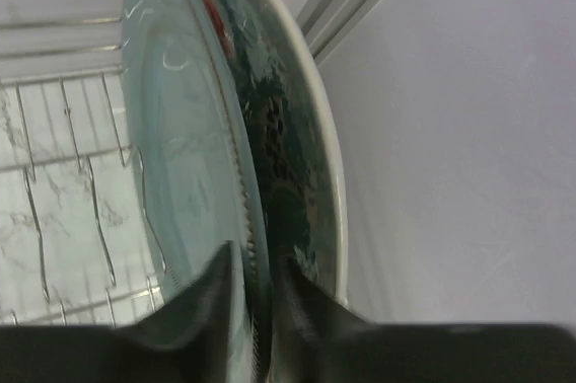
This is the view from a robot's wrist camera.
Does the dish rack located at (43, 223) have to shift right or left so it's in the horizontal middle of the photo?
Right.

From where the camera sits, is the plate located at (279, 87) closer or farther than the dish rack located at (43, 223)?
Closer.

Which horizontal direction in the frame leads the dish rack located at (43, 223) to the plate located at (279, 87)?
Right.

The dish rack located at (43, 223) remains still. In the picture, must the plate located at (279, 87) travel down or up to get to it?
Down.

